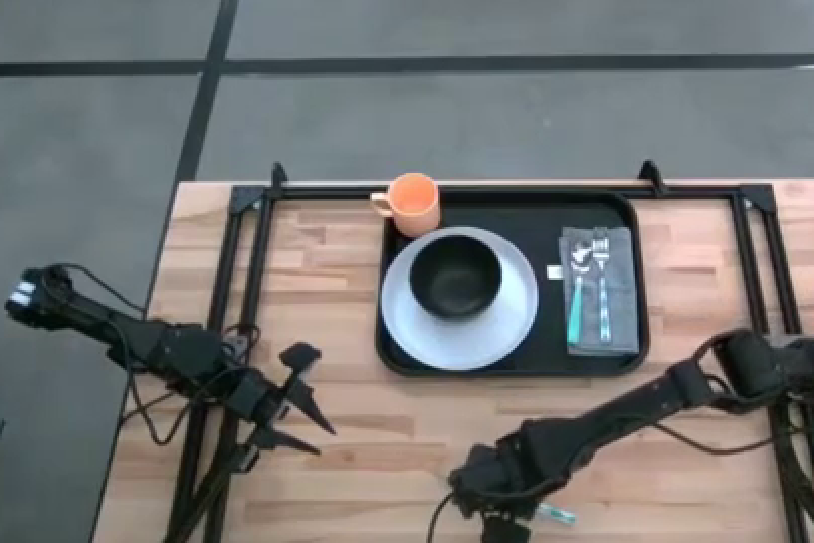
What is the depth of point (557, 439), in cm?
73.8
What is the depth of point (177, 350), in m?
0.77
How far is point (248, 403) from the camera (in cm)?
77.7
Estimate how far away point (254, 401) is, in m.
0.78
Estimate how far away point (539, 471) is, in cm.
73.6
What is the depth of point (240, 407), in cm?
77.5
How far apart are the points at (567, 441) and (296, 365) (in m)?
0.36
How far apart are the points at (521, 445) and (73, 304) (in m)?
0.62
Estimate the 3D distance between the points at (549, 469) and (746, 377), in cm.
24.2
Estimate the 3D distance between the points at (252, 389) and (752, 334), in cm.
59.3
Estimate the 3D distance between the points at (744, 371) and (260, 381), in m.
0.57
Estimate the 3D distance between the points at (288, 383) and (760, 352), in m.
0.58
